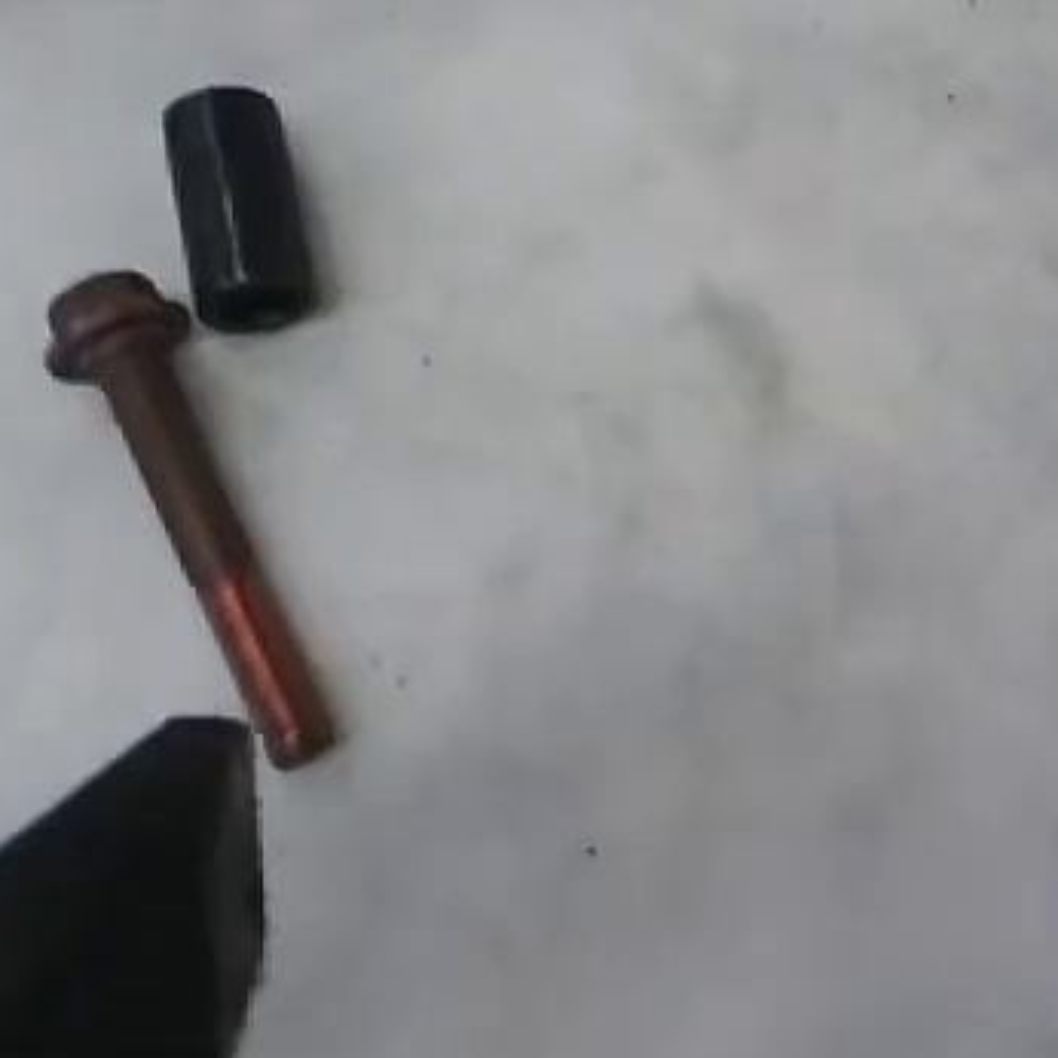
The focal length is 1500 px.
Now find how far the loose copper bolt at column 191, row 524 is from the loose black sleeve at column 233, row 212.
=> 0.045m
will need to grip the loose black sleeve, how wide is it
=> 0.017m
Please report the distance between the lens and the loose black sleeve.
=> 0.216m
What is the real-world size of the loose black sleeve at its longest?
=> 0.036m
